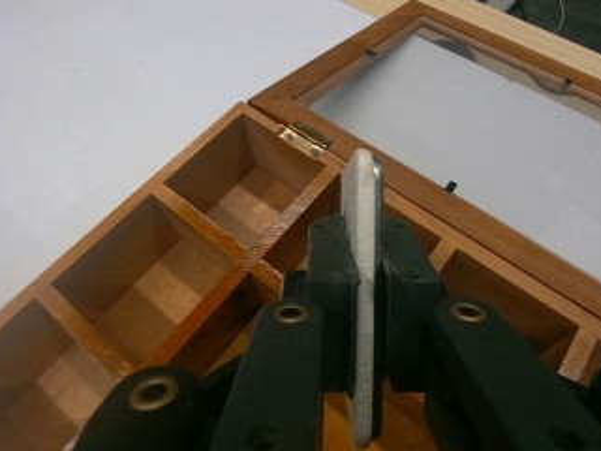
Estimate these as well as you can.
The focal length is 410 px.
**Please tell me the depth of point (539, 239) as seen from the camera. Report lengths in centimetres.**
about 22.5 centimetres

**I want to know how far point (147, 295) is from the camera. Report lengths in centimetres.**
about 22.5 centimetres

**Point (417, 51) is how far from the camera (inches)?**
about 11.7 inches

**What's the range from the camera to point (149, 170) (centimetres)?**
about 26.4 centimetres

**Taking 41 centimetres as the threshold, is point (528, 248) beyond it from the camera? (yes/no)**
no

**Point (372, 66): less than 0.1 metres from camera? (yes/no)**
no

